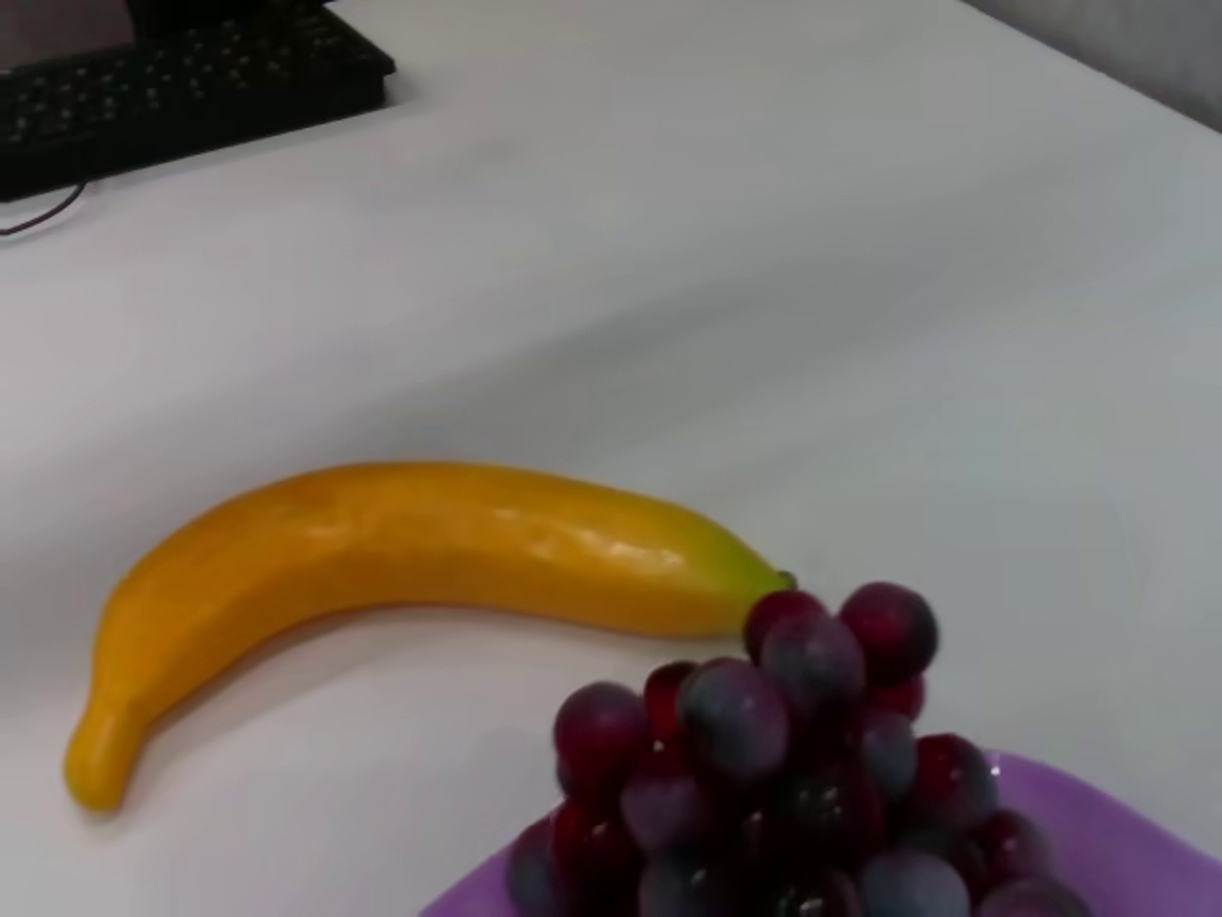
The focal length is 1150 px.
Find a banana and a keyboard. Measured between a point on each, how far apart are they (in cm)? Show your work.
Banana: at (411, 554), depth ≈ 31.3 cm
Keyboard: at (182, 86), depth ≈ 52.3 cm
Difference across the image ≈ 23.9 cm
Depth difference = 52.3 - 31.3 = 21.0 cm
Straight-line distance = √(difference across the image² + depth difference²) = √(23.9² + 21.0²) = 31.8 cm
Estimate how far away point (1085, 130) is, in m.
0.528
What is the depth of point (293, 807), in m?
0.290
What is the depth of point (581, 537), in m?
0.308
